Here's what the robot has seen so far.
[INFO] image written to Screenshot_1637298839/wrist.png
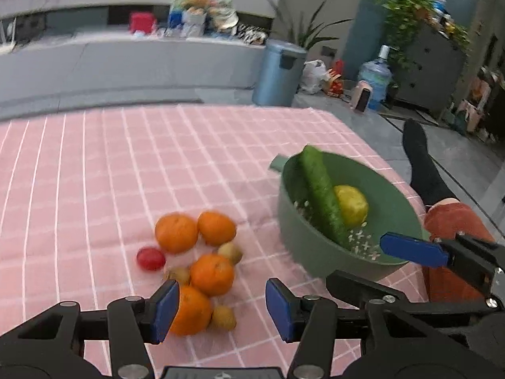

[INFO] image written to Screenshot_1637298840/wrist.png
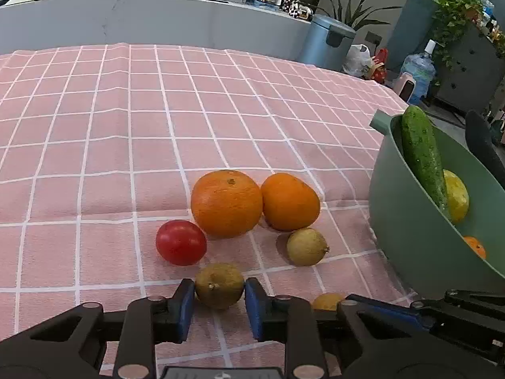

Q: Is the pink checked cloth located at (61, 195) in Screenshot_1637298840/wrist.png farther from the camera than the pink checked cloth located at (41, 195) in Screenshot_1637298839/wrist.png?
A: No
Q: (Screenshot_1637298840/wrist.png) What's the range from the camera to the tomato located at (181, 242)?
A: 169 mm
